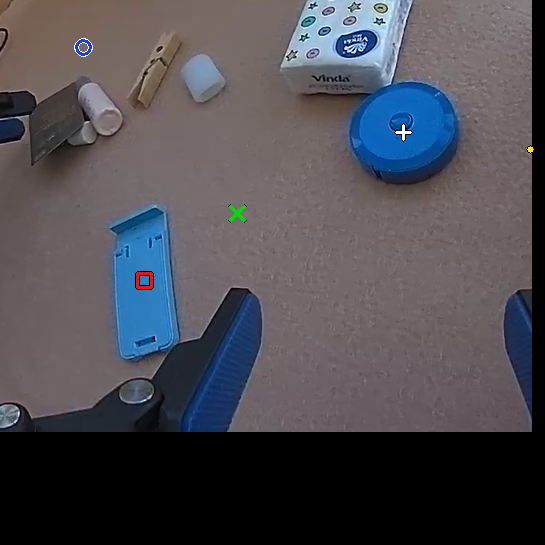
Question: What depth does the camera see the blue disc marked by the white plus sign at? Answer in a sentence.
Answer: The image puts the blue disc marked by the white plus sign at a depth of 20.2 centimetres.

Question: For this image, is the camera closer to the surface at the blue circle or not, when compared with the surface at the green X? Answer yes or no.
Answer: no

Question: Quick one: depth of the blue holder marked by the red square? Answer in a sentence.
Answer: The distance between the lens and the blue holder marked by the red square is 24.6 centimetres.

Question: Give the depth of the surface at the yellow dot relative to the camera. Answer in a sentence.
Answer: The z-distance from the camera to the surface at the yellow dot is 18.5 centimetres.

